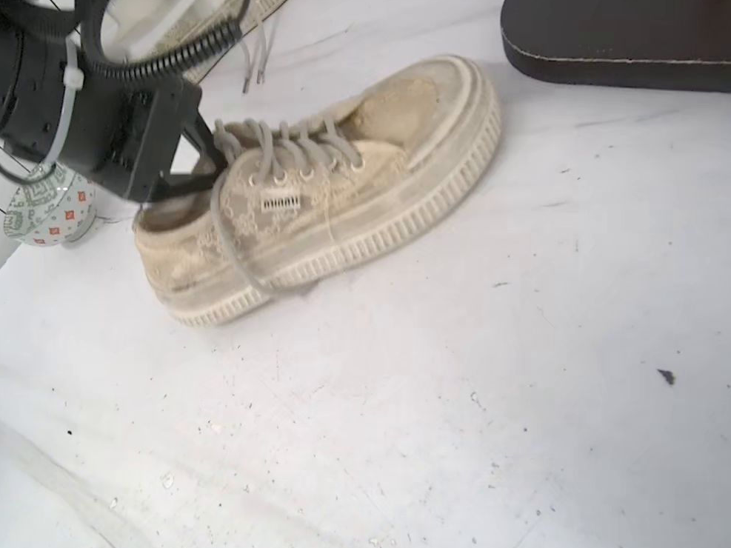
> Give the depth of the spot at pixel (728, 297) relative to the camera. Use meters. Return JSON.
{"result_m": 0.259}
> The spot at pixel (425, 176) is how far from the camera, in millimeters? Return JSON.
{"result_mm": 311}
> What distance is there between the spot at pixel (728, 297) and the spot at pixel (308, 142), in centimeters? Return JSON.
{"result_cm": 21.3}
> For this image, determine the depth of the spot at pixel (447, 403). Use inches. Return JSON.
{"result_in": 10.7}
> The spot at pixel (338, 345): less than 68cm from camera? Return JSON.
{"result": true}
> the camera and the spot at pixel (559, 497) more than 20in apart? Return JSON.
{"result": false}
